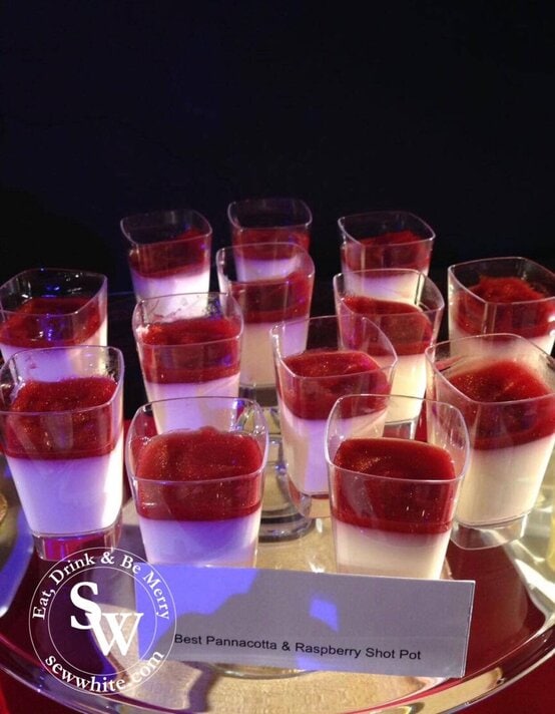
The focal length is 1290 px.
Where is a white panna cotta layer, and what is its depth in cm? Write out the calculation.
Location: (202, 541)
Edge pixels: (142, 541), (256, 541)
Apparent span = 256 - 142 = 114 px
True span ≈ 3.6 cm
Depth = focal length * true span / apparent span = 1290 * 3.6 / 114 = 40.7 cm
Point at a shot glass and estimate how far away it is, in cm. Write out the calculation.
Location: (317, 390)
Edge pixels: (295, 504), (343, 314)
Apparent span = sqrt((343 - 295)^2 + (504 - 314)^2) = 196 px
True span ≈ 7.0 cm
Depth = focal length * true span / apparent span = 1290 * 7.0 / 196 = 46.1 cm
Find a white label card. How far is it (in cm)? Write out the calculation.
Location: (320, 620)
Edge pixels: (139, 608), (467, 629)
Apparent span = sqrt((467 - 139)^2 + (629 - 608)^2) = 329 px
True span ≈ 9.6 cm
Depth = focal length * true span / apparent span = 1290 * 9.6 / 329 = 37.6 cm
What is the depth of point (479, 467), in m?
0.436
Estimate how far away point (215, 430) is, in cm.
43.4
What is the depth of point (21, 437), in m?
0.424
